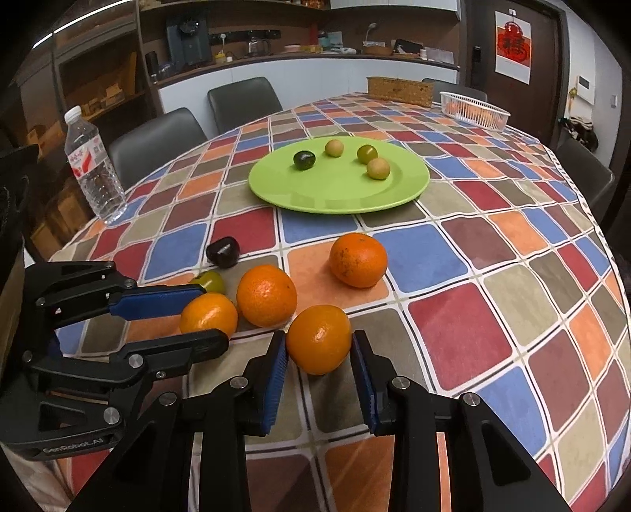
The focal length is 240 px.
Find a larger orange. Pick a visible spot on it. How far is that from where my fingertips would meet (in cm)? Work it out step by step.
Where the fingertips would meet: at (321, 338), depth ≈ 12.9 cm
Larger orange: at (358, 260), depth ≈ 15.3 cm
Ahead = object depth − fingertip depth = 15.3 − 12.9 = 2.4 cm
Right of the fingertips ≈ 2.4 cm
Down from the fingertips ≈ -4.3 cm
Straight-line distance = √(ahead² + right² + down²) = √(2.4² + 2.4² + (-4.3)²) = 5.5 cm
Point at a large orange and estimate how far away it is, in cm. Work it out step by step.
Location: (318, 334)
Edge pixels: (293, 360), (347, 317)
Size in pixels = √((347 − 293)² + (360 − 317)²) = 69 px
True size ≈ 3.3 cm
Depth = focal length × true size ÷ size in pixels = 240 × 3.3 ÷ 69 = 11.5 cm
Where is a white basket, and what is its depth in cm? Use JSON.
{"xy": [461, 107], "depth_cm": 53.1}
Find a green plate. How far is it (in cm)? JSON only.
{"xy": [338, 185], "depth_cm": 26.7}
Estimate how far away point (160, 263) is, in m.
0.21
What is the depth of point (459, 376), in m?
0.12
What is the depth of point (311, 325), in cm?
11.0
